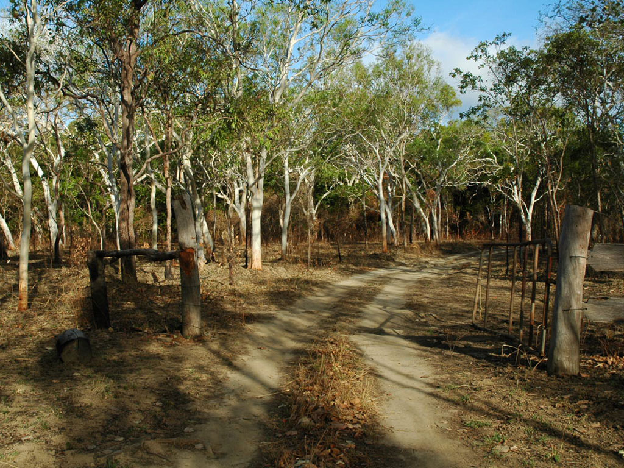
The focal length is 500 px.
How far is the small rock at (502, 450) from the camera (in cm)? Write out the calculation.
Edges: (492, 449), (510, 449)
Real size: about 14.9 cm
Size in the image = 510 - 492 = 18 px
Distance from the camera = focal length * real size / size in the image = 500 * 14.9 / 18 = 413.9 cm
